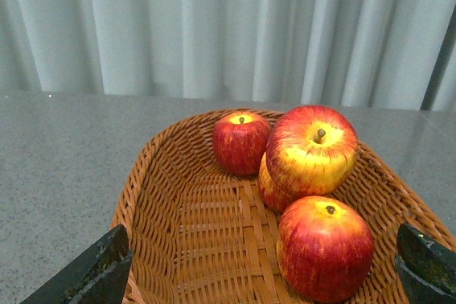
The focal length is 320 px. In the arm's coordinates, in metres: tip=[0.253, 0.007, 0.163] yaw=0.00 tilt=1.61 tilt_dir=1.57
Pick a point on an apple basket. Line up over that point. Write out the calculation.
Apple basket: pixel (207, 289)
Where the gripper would land: below the image
Offset right in the image: about -0.019 m
Offset up in the image: about 0.092 m
Image right, in the arm's axes = (cos(yaw), sin(yaw)) = (cos(0.00), sin(0.00)) = (1.000, 0.000)
Image up, in the arm's axes = (-sin(yaw), cos(yaw)) = (0.000, 1.000)
Move = offset right * image right + offset up * image up = -0.019 * (1.000, 0.000) + 0.092 * (0.000, 1.000) = (-0.019, 0.092) m
Target = tip + move = (0.253, 0.007) + (-0.019, 0.092) = (0.234, 0.099) m
Length of the move = sqrt((-0.019)^2 + 0.092^2) = 0.094 m
Lined up already (within 0.02 m)? 0.094 >= 0.02, so no
